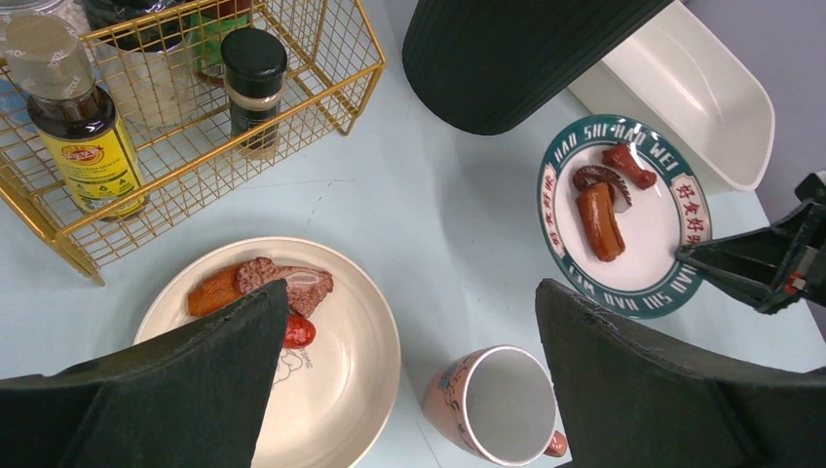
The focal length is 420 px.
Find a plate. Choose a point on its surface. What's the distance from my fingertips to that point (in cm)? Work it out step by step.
Where the fingertips would meet: at (411, 288), depth ~ 14.9 cm
Plate: at (641, 285), depth ~ 39.6 cm
Forward = object depth - fingertip depth = 39.6 - 14.9 = 24.7 cm
Right of the fingertips ~ 21.6 cm
Down from the fingertips ~ 2.9 cm
Straight-line distance = sqrt(forward**2 + right**2 + down**2) = sqrt(24.7**2 + 21.6**2 + 2.9**2) = 32.9 cm
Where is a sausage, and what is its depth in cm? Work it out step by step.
Location: (603, 234)
Edges: (590, 186), (610, 261)
Size in pixels = sqrt((610 - 590)**2 + (261 - 186)**2) = 78 px
Real size ~ 7.2 cm
Depth = focal length * real size / size in pixels = 420 * 7.2 / 78 = 38.8 cm
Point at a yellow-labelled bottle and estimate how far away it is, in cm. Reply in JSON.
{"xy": [73, 112], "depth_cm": 20.5}
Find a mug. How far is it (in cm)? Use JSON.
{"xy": [489, 405], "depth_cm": 36.5}
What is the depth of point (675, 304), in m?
0.381
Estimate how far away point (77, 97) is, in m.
0.199
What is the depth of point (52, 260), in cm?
30.9
